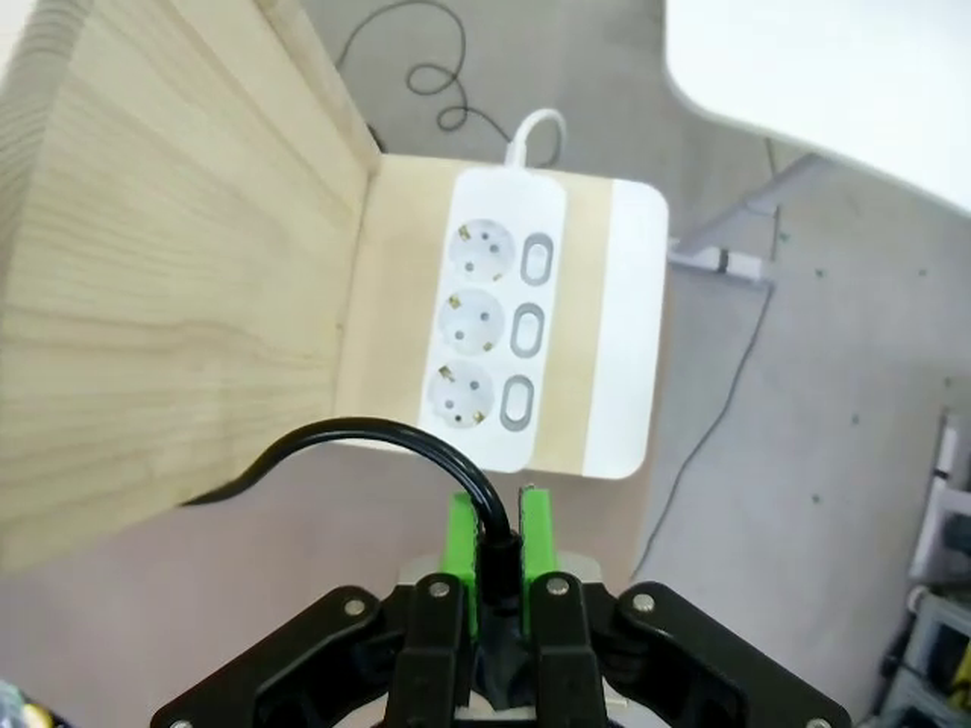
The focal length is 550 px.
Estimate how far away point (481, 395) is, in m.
0.31
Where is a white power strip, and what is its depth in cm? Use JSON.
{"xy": [493, 319], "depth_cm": 31.4}
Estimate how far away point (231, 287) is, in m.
0.20
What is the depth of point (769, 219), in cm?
127.2
